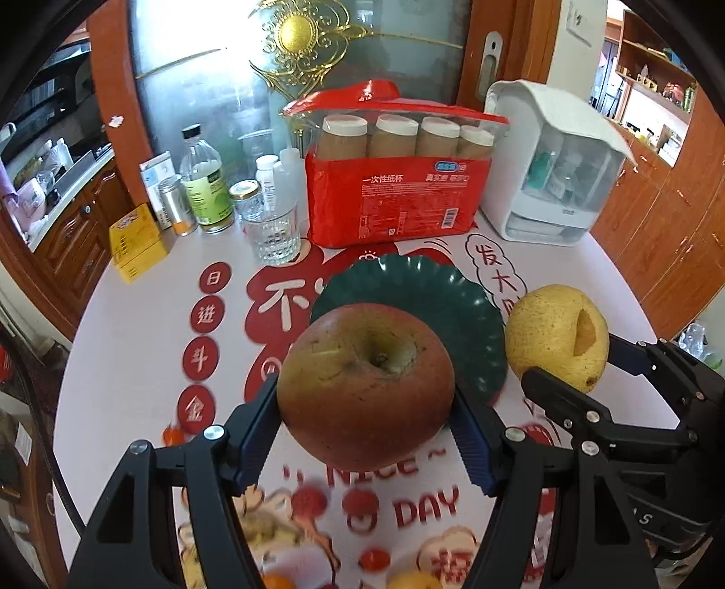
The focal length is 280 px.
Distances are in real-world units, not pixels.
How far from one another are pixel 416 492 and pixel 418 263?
0.287m

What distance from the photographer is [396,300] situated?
13.92 inches

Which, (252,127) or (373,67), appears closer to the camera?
(373,67)

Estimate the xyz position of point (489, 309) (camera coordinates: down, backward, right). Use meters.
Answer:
(0.003, -0.333, 0.165)

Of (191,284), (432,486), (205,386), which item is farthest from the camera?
(191,284)

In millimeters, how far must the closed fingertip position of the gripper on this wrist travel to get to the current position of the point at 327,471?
171

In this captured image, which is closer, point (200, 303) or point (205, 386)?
point (205, 386)

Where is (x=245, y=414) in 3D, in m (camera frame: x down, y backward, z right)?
(0.036, -0.082, -0.038)

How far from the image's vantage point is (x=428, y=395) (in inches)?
3.41

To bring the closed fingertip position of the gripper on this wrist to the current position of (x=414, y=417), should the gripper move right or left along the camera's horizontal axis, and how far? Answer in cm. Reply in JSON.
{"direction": "right", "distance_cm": 1.7}

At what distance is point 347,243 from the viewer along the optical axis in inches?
16.14

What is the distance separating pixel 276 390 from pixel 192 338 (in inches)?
11.42

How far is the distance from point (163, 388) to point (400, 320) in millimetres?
327

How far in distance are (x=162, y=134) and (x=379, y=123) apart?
426 millimetres

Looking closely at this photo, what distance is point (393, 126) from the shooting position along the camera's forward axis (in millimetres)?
290

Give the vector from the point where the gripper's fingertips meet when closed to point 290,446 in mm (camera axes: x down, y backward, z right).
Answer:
(107, -122, -72)

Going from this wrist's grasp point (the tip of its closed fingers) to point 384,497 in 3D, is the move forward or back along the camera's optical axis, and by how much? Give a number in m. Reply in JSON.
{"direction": "forward", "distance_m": 0.096}

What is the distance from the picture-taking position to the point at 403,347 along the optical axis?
0.093 m

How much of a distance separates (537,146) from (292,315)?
0.427 meters

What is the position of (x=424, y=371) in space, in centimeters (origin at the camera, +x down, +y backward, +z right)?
(2.1, -8.9, 2.1)

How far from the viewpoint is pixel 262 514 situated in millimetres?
206

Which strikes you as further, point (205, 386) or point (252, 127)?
point (252, 127)

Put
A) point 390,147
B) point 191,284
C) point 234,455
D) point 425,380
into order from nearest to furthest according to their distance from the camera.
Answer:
point 234,455 < point 425,380 < point 390,147 < point 191,284

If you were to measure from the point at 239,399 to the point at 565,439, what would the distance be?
402 mm

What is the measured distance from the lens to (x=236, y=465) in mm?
63

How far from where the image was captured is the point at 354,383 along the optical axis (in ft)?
0.268

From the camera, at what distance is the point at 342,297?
1.126 feet
